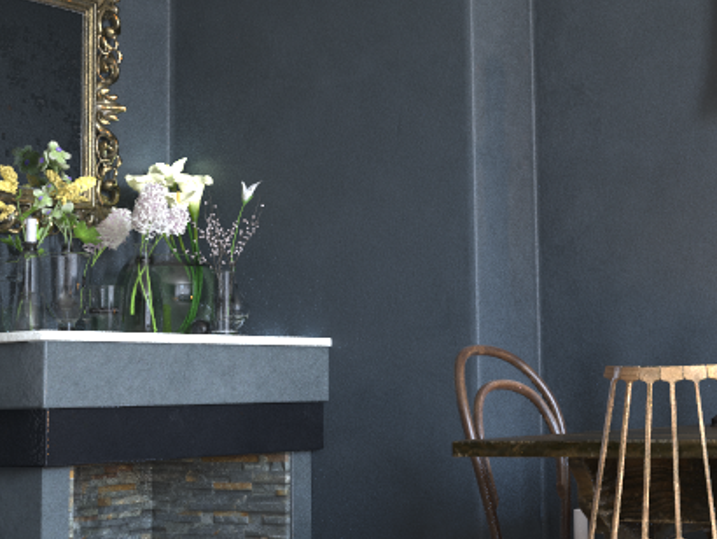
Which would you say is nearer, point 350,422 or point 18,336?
point 18,336

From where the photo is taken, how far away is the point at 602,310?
4111 mm

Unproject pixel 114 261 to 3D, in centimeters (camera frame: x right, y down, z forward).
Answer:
(-69, -2, 453)

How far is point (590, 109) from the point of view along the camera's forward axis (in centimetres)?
417

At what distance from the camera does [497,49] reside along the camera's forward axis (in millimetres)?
4156

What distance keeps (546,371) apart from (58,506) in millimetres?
1354

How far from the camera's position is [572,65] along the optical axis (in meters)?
4.21

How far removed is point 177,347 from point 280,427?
0.45m

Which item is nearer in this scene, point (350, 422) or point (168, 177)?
point (350, 422)

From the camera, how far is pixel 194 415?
3.91 m

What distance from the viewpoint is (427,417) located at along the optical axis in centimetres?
408

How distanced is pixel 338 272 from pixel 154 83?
88cm

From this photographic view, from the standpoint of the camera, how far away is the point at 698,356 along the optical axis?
3.93 metres

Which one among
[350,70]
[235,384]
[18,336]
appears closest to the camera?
[18,336]

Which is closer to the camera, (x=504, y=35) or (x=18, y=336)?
(x=18, y=336)

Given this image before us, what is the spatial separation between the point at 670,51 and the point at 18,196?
1.74m

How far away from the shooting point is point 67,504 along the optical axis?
3.62 m

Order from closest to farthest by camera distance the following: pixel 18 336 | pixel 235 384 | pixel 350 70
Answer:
pixel 18 336 → pixel 235 384 → pixel 350 70

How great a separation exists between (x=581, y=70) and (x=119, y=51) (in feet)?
4.39

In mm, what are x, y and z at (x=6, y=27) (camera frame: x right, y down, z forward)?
(-938, -650, 4240)

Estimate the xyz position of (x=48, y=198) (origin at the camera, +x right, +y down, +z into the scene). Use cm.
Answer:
(-83, -19, 426)

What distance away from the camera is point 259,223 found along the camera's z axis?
449cm

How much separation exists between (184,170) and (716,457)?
2480 mm
